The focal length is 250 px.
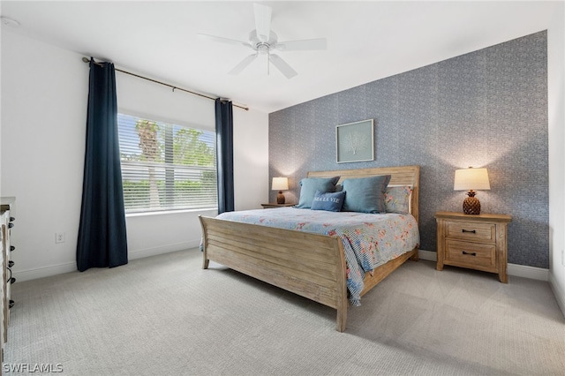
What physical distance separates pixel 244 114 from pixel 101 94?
2.36m

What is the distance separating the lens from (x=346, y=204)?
3197 millimetres

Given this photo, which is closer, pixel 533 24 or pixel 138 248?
pixel 533 24

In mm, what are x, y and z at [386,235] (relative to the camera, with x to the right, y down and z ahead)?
(1000, 455, 2393)

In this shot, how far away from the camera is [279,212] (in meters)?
3.12

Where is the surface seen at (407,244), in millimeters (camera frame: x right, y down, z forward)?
(1427, 651, 2836)

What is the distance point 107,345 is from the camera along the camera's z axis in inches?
62.9

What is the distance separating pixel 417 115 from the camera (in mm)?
3410

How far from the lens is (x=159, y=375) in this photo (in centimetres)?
134

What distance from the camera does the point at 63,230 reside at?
2947 mm

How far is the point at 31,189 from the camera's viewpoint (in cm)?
274

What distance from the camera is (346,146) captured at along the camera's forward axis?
411 cm

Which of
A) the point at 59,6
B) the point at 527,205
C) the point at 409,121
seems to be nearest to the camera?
the point at 59,6

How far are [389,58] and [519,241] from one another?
2569 mm

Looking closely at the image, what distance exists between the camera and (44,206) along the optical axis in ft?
9.27

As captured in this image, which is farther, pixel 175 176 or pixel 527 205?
pixel 175 176

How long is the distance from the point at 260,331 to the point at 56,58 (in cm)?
371

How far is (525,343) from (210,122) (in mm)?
4498

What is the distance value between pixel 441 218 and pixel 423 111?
1.48 m

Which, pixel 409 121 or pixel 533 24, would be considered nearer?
pixel 533 24

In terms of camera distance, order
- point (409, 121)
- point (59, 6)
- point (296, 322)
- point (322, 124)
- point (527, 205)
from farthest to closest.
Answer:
1. point (322, 124)
2. point (409, 121)
3. point (527, 205)
4. point (59, 6)
5. point (296, 322)

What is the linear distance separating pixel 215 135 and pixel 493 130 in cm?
398

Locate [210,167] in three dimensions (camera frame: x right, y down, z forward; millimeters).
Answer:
(-1295, -374, 4469)
